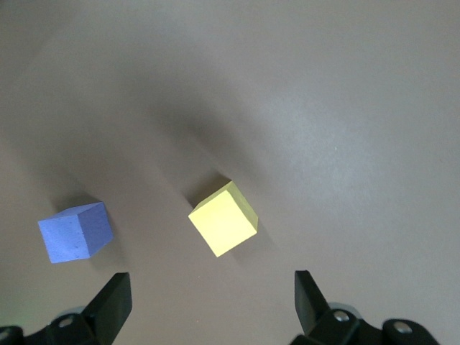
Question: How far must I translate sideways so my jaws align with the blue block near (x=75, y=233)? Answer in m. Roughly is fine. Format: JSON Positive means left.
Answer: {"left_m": 0.19}

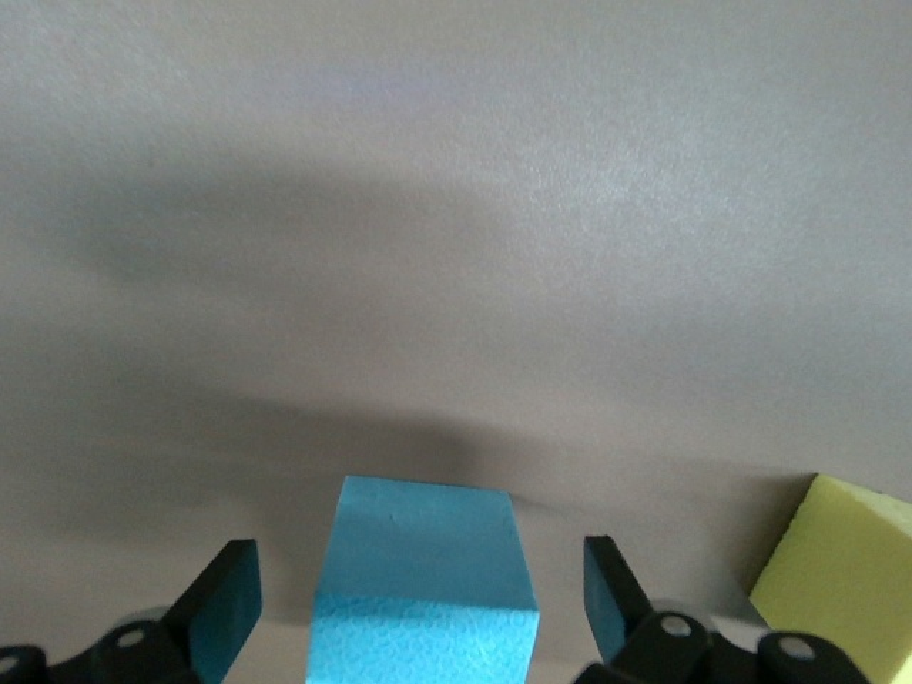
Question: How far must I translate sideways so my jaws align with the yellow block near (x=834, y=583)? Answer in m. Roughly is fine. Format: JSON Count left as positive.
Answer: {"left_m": -0.13}

